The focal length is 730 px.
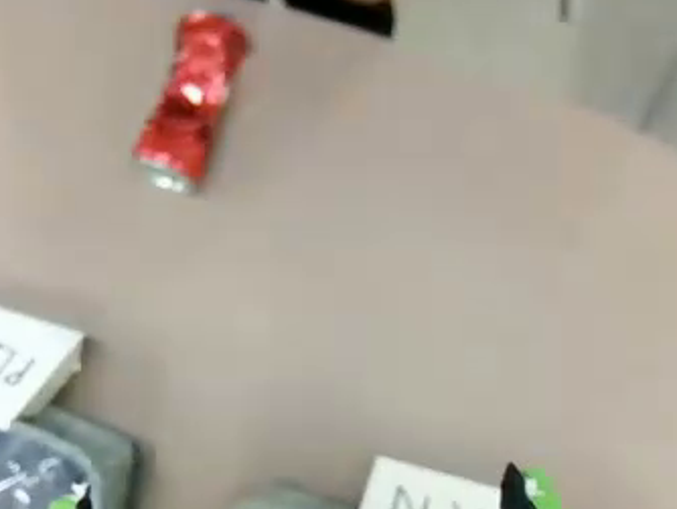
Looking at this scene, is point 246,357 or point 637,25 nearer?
point 246,357

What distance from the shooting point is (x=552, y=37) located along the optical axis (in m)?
1.531

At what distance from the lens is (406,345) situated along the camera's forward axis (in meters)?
0.510

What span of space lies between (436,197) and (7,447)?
361mm

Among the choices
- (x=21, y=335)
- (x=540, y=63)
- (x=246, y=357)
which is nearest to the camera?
(x=21, y=335)

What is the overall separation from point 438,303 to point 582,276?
110mm

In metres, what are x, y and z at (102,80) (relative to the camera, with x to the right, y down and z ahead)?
(-0.182, -0.140, 0.553)

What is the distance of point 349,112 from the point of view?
1.795 feet

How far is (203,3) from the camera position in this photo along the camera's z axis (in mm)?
567

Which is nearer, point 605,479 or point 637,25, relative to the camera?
point 605,479

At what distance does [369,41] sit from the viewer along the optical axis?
0.561 metres

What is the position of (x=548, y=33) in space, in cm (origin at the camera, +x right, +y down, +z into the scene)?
(46.0, -48.5, 153.3)

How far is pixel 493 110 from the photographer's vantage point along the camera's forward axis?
0.548 metres

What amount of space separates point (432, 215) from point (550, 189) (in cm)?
9.2

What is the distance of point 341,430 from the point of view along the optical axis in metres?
0.497

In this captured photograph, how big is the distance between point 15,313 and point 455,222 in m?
0.330

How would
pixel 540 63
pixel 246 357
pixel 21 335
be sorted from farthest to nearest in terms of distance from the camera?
pixel 540 63
pixel 246 357
pixel 21 335

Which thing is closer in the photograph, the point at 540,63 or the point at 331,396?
the point at 331,396

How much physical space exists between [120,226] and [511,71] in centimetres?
117.2

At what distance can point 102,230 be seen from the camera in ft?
1.727

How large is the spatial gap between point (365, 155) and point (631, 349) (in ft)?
0.788

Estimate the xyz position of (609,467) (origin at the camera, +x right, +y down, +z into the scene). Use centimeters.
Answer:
(19.6, 14.8, 49.2)

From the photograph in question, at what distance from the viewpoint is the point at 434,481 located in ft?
1.499
